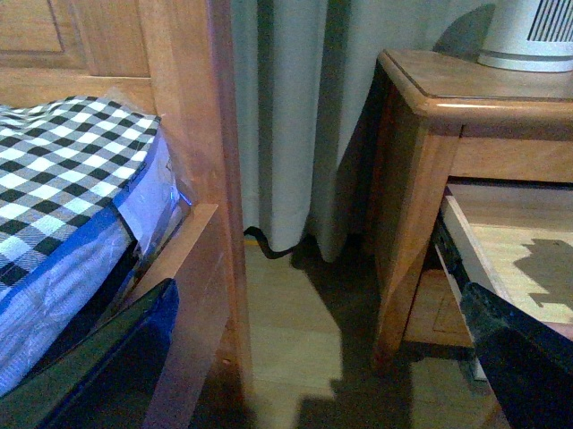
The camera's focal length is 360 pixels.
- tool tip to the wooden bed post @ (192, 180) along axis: 249 mm
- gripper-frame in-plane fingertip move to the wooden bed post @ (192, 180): left 101 mm / down 74 mm
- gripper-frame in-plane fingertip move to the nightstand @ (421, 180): right 149 mm / down 99 mm
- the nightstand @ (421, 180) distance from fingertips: 355 mm
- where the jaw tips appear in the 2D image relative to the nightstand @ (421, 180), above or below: below
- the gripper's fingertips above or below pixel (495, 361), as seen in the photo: above
